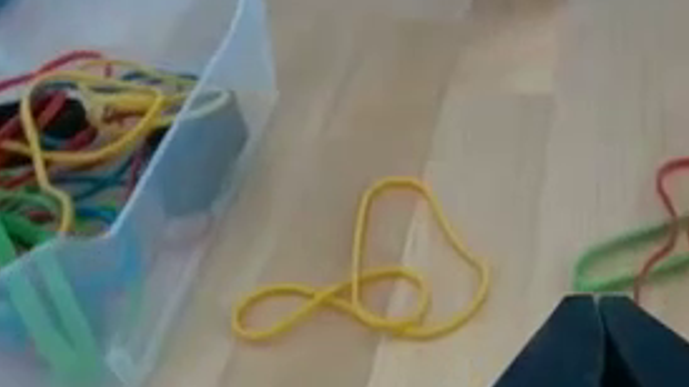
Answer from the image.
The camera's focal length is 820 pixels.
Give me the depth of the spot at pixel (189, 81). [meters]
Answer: It's roughly 0.369 m from the lens.
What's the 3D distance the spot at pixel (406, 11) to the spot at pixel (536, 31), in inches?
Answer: Somewhere around 2.6 in.
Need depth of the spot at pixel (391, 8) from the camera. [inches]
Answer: It's roughly 15.7 in from the lens.
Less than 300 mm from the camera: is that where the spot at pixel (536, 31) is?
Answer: No.
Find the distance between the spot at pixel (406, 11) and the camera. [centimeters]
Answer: 39.5 cm from the camera.
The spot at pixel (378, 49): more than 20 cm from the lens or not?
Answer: Yes.
